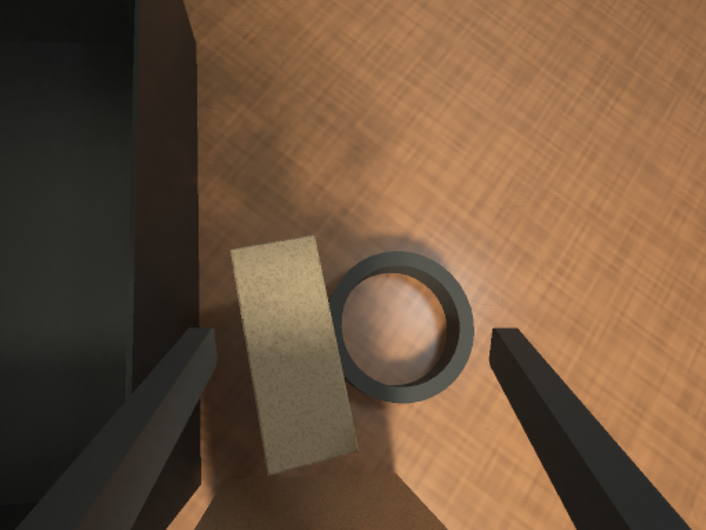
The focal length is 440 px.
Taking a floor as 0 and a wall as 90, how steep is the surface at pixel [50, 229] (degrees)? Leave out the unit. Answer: 0
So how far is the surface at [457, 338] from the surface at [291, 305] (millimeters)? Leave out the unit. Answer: 146
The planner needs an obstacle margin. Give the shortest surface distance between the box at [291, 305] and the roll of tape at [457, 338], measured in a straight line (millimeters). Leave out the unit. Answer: 5
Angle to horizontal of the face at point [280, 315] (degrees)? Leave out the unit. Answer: 0
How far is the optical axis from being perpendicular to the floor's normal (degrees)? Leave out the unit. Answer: 75
